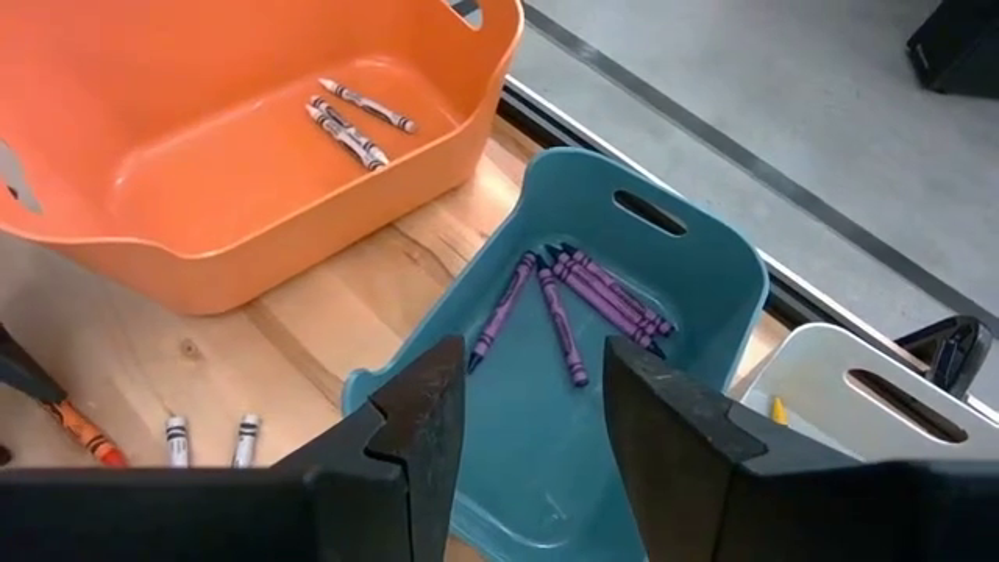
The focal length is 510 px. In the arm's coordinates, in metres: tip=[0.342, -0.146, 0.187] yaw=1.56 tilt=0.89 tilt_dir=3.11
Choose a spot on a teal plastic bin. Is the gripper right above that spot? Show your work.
Teal plastic bin: pixel (542, 509)
Spot straight below the gripper: (507, 491)
Gap right in the picture ~ 0.019 m
Gap up in the picture ~ -0.009 m
Picture right, in the arm's axes = (cos(yaw), sin(yaw)) = (cos(1.56), sin(1.56)) = (0.011, 1.000)
Picture up, in the arm's axes = (-sin(yaw), cos(yaw)) = (-1.000, 0.011)
Move = gap right * picture right + gap up * picture up = 0.019 * (0.011, 1.000) + (-0.009) * (-1.000, 0.011) = (0.009, 0.019) m
Goal = tip + move = (0.342, -0.146) + (0.009, 0.019) = (0.351, -0.127) m
Distance to move = sqrt(0.009**2 + 0.019**2) = 0.021 m
Lined up (within 0.02 m)? 0.021 >= 0.02, so no
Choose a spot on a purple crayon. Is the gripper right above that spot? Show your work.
Purple crayon: pixel (525, 266)
Spot straight below the gripper: (507, 491)
Gap right in the picture ~ 0.012 m
Gap up in the picture ~ 0.136 m
Picture right, in the arm's axes = (cos(yaw), sin(yaw)) = (cos(1.56), sin(1.56)) = (0.011, 1.000)
Picture up, in the arm's axes = (-sin(yaw), cos(yaw)) = (-1.000, 0.011)
Move = gap right * picture right + gap up * picture up = 0.012 * (0.011, 1.000) + 0.136 * (-1.000, 0.011) = (-0.136, 0.013) m
Goal = tip + move = (0.342, -0.146) + (-0.136, 0.013) = (0.206, -0.133) m
Distance to move = sqrt((-0.136)**2 + 0.013**2) = 0.137 m
Lined up (within 0.02 m)? 0.137 >= 0.02, so no
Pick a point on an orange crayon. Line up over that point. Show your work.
Orange crayon: pixel (88, 436)
Spot straight below the gripper: (507, 491)
Gap right in the picture ~ -0.225 m
Gap up in the picture ~ 0.023 m
Picture right, in the arm's axes = (cos(yaw), sin(yaw)) = (cos(1.56), sin(1.56)) = (0.011, 1.000)
Picture up, in the arm's axes = (-sin(yaw), cos(yaw)) = (-1.000, 0.011)
Move = gap right * picture right + gap up * picture up = -0.225 * (0.011, 1.000) + 0.023 * (-1.000, 0.011) = (-0.025, -0.225) m
Goal = tip + move = (0.342, -0.146) + (-0.025, -0.225) = (0.317, -0.371) m
Distance to move = sqrt((-0.025)**2 + (-0.225)**2) = 0.226 m
Lined up to begin with (within 0.02 m)? 0.226 >= 0.02, so no
